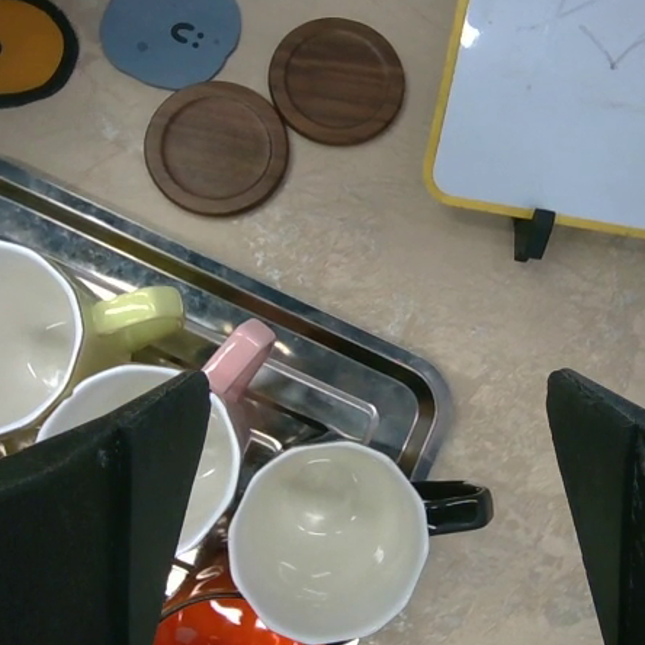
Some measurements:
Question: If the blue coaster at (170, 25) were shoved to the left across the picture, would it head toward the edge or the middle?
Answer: The edge

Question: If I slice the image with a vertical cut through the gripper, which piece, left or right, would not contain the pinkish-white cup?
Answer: Right

